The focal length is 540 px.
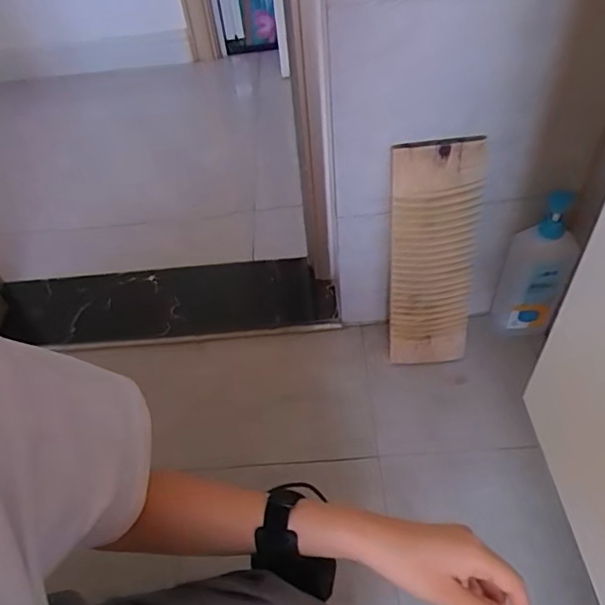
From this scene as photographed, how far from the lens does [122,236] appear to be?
4.071 feet

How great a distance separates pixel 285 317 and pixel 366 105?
46.4 centimetres

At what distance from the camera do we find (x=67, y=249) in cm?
126.1

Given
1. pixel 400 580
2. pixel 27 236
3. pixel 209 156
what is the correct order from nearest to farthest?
pixel 400 580, pixel 27 236, pixel 209 156

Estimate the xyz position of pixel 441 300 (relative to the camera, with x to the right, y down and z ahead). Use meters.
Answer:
(0.225, -0.004, 0.870)

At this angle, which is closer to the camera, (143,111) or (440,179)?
(440,179)

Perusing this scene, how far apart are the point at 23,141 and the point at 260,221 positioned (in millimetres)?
837

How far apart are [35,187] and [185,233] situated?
1.964ft

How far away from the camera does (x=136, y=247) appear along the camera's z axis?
1262mm

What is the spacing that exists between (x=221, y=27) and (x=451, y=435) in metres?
1.428

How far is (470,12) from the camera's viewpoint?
599 mm

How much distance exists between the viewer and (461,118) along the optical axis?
71.1 cm

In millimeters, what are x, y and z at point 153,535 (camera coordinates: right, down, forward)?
(-123, 193, 444)

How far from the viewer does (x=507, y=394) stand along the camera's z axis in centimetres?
87.7

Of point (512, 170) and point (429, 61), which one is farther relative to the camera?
point (512, 170)

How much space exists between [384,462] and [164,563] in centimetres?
38.5

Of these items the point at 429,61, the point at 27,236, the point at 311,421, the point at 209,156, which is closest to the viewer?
the point at 429,61

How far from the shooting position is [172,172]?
1.505m

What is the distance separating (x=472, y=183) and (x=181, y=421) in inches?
22.88

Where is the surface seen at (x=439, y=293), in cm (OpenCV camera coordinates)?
(22.0, -1.4, 86.4)

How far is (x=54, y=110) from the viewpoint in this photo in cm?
159.9

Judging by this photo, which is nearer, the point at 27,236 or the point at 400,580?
the point at 400,580

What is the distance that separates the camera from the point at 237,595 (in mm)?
408
